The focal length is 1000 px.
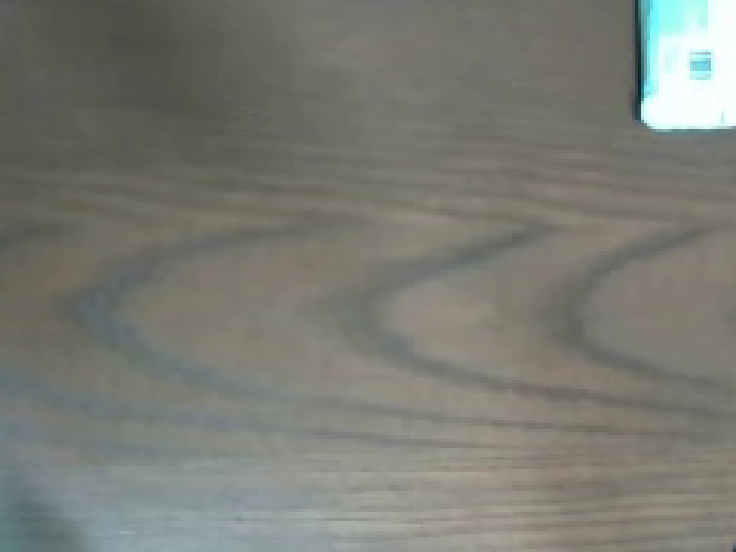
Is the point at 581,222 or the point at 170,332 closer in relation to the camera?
the point at 170,332

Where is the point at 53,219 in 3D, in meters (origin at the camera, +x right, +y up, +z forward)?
(-0.130, 0.023, 0.397)

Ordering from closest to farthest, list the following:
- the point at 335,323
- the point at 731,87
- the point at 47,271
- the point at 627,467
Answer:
1. the point at 47,271
2. the point at 335,323
3. the point at 627,467
4. the point at 731,87

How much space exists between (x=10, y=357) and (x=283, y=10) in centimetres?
19.5

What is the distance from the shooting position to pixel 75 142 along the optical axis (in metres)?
0.41

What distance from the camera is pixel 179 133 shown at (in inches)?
16.54

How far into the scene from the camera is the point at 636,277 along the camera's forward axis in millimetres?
479

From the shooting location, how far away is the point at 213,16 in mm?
434

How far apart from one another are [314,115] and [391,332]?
0.333ft

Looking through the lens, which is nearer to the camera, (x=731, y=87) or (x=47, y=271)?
(x=47, y=271)

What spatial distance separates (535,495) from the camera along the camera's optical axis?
44.5 cm

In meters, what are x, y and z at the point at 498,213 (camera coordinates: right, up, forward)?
(0.057, 0.029, 0.463)

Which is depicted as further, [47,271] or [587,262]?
[587,262]

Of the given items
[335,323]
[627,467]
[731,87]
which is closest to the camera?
[335,323]

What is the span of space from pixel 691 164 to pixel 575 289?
0.09 metres

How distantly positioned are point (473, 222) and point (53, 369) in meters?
0.20

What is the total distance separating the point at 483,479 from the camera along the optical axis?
439 millimetres

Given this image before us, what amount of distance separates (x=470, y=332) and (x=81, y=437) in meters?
0.17

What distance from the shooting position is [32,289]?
0.39m

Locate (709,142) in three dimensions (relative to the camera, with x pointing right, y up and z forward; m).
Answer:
(0.162, 0.065, 0.505)

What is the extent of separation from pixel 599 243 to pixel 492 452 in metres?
0.11

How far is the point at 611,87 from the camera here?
0.49 m

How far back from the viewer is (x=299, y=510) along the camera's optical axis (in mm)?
411
